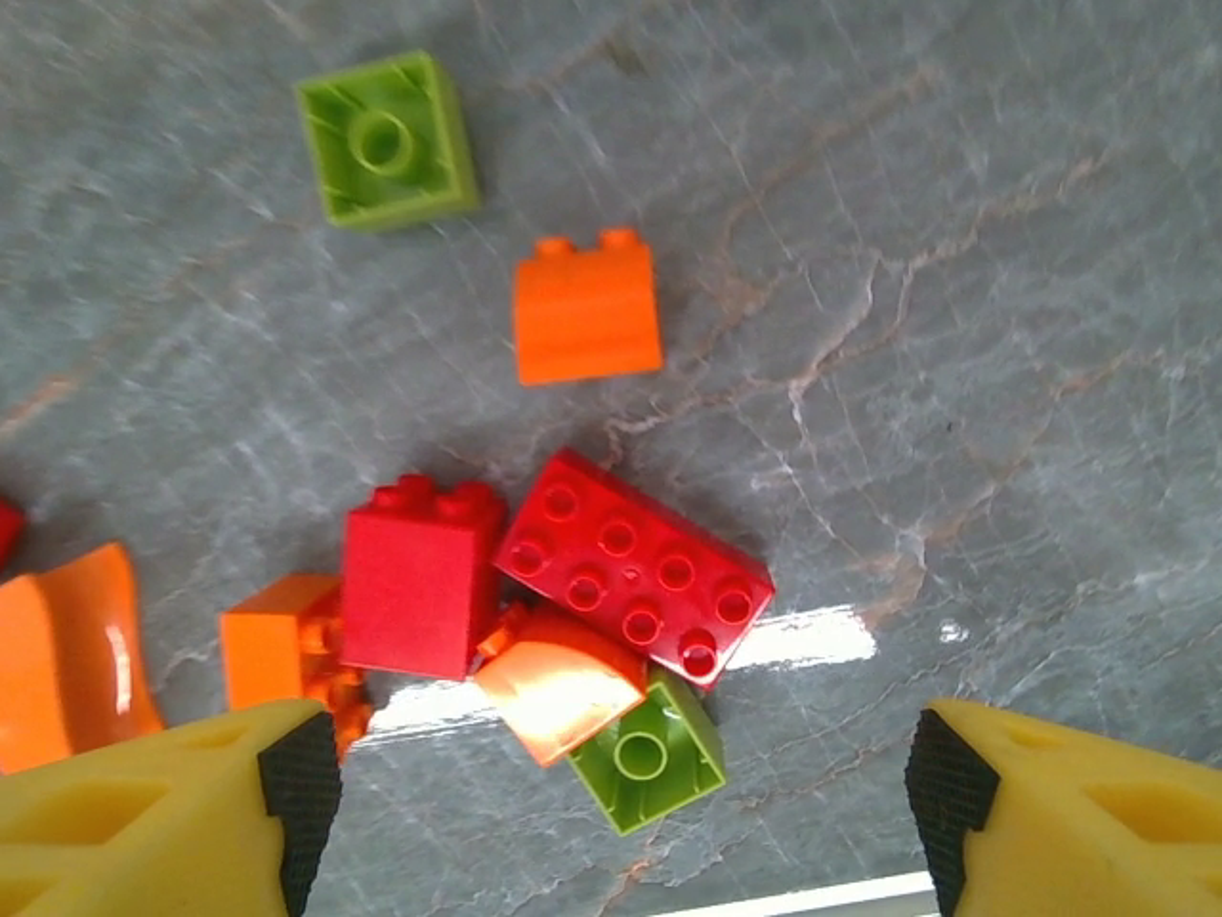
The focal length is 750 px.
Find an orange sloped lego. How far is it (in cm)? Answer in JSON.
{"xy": [583, 304], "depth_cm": 16.4}
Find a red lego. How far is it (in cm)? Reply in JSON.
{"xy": [422, 581], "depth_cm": 17.4}
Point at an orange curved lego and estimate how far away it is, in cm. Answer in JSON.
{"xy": [558, 679], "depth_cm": 17.4}
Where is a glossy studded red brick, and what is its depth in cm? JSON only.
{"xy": [596, 545], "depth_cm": 18.0}
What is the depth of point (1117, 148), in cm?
17.5
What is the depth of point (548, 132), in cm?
18.6
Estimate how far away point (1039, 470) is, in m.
0.188
